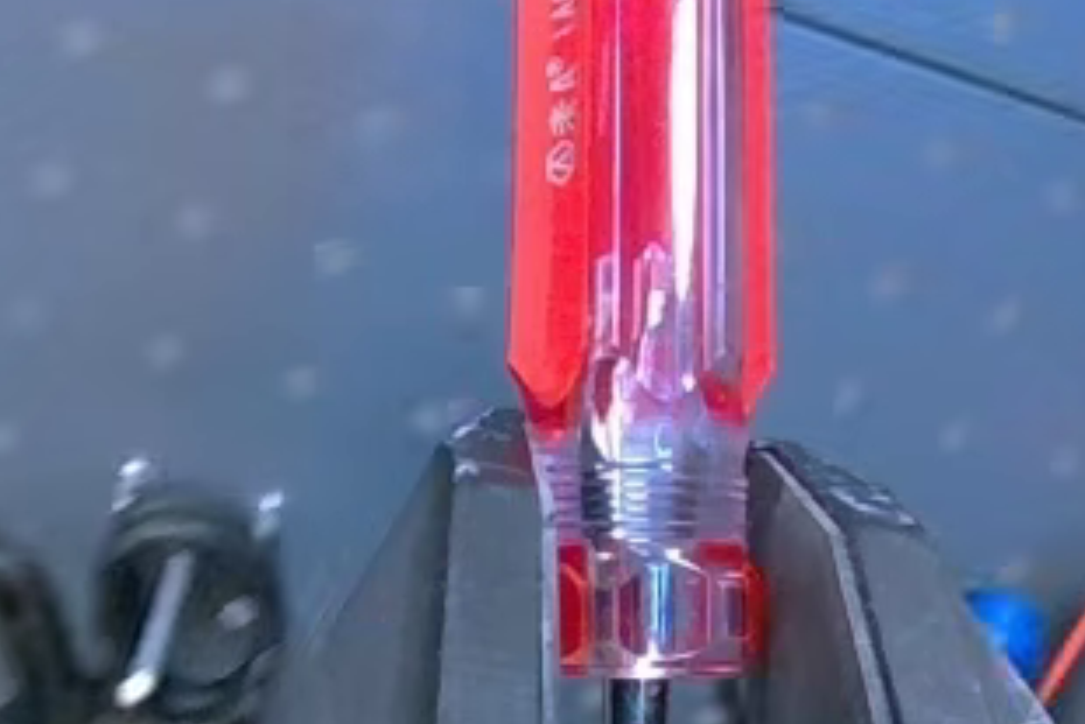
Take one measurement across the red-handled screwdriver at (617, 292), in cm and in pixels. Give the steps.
Real span: about 2.2 cm
Edges: (512, 292), (771, 292)
Span in the image = 771 - 512 = 259 px
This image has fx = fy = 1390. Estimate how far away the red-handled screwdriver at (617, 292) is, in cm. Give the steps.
Depth = focal length * real span / span in the image = 1390 * 2.2 / 259 = 11.8 cm
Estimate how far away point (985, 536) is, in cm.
27.2
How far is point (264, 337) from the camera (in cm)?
24.8
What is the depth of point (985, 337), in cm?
25.8
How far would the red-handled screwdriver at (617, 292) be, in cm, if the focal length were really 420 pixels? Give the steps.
Depth = focal length * real span / span in the image = 420 * 2.2 / 259 = 3.6 cm
